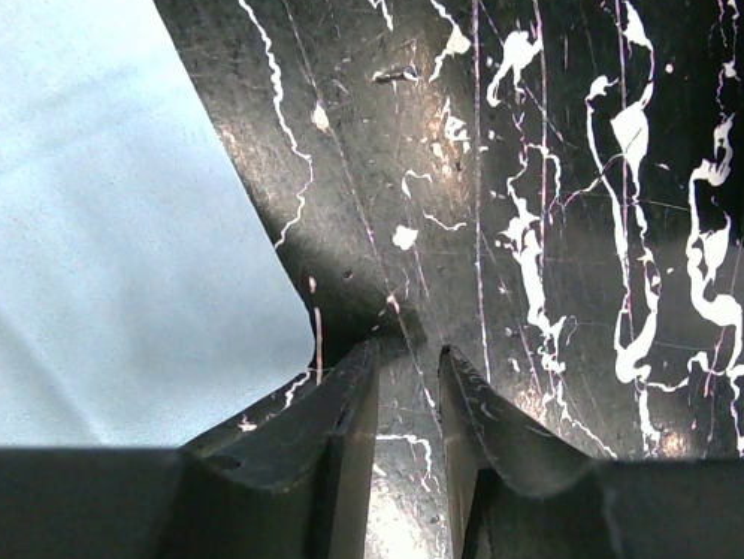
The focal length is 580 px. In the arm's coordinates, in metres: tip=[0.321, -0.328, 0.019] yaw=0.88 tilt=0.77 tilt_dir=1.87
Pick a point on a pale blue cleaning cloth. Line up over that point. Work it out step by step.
Pale blue cleaning cloth: pixel (118, 307)
Spot straight below the gripper: (394, 349)
Error right in the picture ≈ -0.064 m
Error up in the picture ≈ 0.020 m
Picture right, in the arm's axes = (cos(yaw), sin(yaw)) = (cos(0.88), sin(0.88)) = (0.637, 0.771)
Picture up, in the arm's axes = (-sin(yaw), cos(yaw)) = (-0.771, 0.637)
Move = error right × picture right + error up × picture up = -0.064 × (0.637, 0.771) + 0.020 × (-0.771, 0.637) = (-0.056, -0.037) m
Target = tip + move = (0.321, -0.328) + (-0.056, -0.037) = (0.265, -0.365) m
Length of the move = √((-0.056)² + (-0.037)²) = 0.067 m
Lined up before moving (within 0.02 m)? 0.067 ≥ 0.02, so no
